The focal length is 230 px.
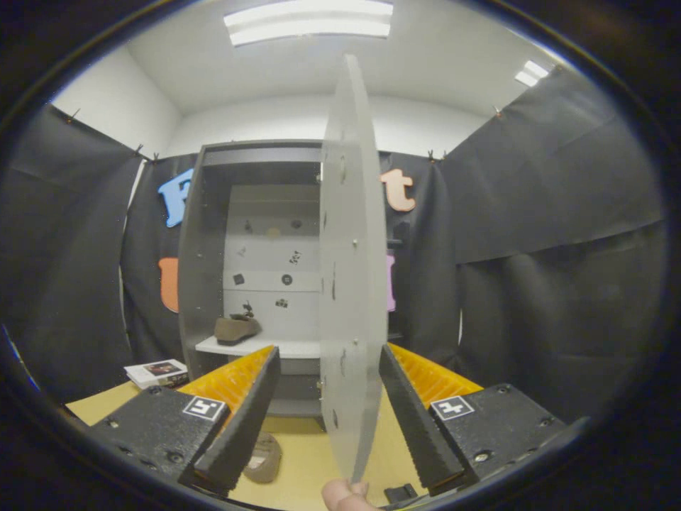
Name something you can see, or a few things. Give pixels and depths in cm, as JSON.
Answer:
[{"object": "small booklet", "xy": [155, 372], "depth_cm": 51.9}, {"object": "grey shoe cabinet", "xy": [198, 284], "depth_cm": 57.0}]

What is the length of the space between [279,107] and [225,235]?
1869 millimetres

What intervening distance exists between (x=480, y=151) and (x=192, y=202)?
1.213 meters

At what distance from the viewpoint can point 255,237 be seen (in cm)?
79.3

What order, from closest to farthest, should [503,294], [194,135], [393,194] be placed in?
[503,294], [393,194], [194,135]

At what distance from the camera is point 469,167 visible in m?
0.941

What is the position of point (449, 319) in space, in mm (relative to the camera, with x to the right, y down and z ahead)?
(564, 368, 1035)

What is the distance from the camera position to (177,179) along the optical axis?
994 millimetres

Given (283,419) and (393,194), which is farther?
(393,194)

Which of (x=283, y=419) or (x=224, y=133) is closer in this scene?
(x=283, y=419)

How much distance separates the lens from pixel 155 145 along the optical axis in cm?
136.6

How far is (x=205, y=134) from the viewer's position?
63.38 inches

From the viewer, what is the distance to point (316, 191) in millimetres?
849

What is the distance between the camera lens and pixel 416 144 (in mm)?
1674

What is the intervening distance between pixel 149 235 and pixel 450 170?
170.9cm

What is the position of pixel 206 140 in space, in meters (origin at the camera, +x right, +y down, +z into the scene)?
(-1.237, -1.260, 1.598)

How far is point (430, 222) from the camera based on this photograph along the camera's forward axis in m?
1.144

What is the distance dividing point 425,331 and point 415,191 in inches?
33.28
